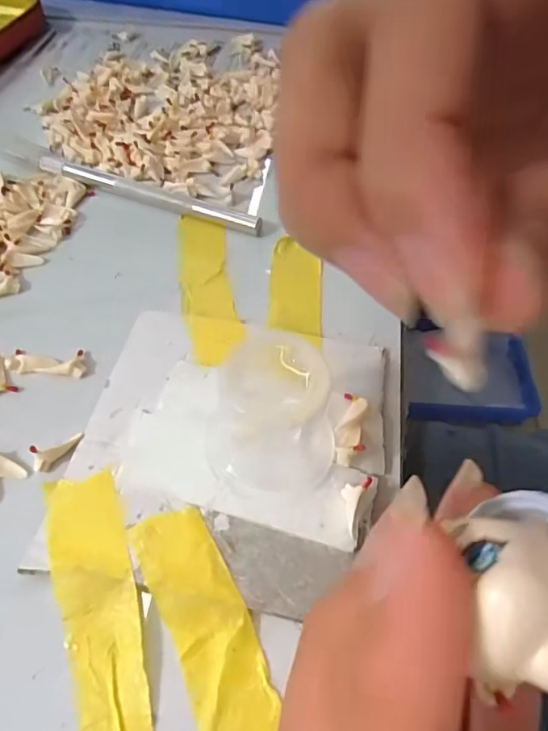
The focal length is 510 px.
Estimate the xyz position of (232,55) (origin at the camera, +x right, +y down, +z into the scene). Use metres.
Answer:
(-0.026, -0.191, 0.314)

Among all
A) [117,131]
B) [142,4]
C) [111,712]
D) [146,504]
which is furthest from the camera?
[142,4]

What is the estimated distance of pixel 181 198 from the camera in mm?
221

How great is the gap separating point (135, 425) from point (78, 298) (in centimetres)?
6.8

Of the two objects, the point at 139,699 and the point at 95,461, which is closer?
the point at 139,699

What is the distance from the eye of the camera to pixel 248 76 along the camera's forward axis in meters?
0.288

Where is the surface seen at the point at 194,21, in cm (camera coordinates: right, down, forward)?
(-5.4, -23.0, 34.0)

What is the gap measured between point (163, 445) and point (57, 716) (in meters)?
0.070

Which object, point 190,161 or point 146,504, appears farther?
point 190,161

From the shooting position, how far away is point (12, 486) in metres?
0.148

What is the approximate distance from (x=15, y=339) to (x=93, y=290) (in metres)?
0.034

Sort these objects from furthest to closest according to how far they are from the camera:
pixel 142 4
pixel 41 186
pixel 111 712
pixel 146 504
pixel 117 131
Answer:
pixel 142 4, pixel 117 131, pixel 41 186, pixel 146 504, pixel 111 712

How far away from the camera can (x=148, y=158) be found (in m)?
0.232

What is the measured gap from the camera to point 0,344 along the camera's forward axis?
7.02 inches

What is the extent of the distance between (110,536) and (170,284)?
0.098m

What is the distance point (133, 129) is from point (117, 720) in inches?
9.58

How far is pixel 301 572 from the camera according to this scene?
0.135m

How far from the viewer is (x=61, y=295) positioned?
19.7cm

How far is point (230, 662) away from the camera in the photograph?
0.123 metres

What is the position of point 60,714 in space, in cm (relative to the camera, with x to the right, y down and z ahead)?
(-5.0, 8.2, 11.8)

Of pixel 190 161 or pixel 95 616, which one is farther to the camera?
pixel 190 161

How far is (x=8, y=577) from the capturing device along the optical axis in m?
0.133

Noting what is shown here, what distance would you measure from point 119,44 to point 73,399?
0.261m
